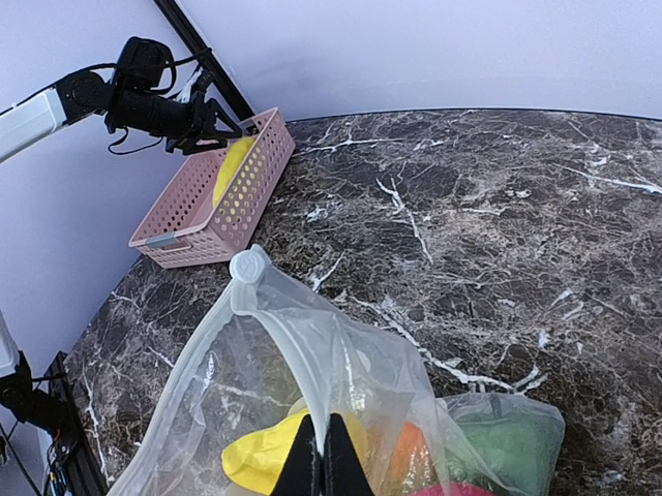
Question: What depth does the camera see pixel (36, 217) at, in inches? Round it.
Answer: Pixel (36, 217) sits about 21 in away.

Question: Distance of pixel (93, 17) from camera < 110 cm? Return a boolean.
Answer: true

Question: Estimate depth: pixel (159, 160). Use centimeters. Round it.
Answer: About 72 cm from the camera.

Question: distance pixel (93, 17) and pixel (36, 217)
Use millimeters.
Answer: ~438 mm

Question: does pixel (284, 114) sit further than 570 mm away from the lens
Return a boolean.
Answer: true

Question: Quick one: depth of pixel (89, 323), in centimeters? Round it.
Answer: Close to 61 cm.

